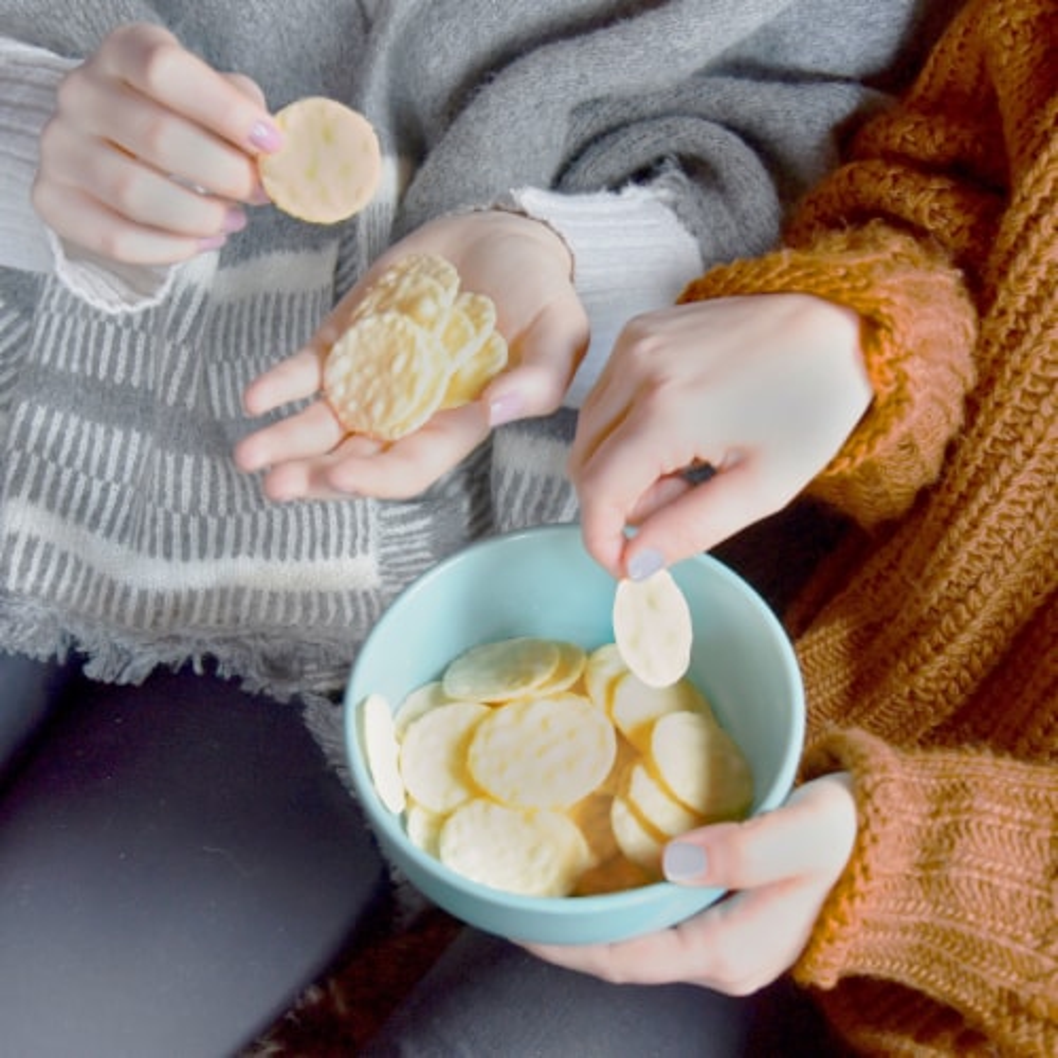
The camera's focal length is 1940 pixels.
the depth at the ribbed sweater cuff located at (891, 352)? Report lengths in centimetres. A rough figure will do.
approximately 70 cm
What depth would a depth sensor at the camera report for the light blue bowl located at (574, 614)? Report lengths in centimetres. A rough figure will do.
approximately 76 cm
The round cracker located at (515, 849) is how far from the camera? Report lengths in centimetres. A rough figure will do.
approximately 68 cm
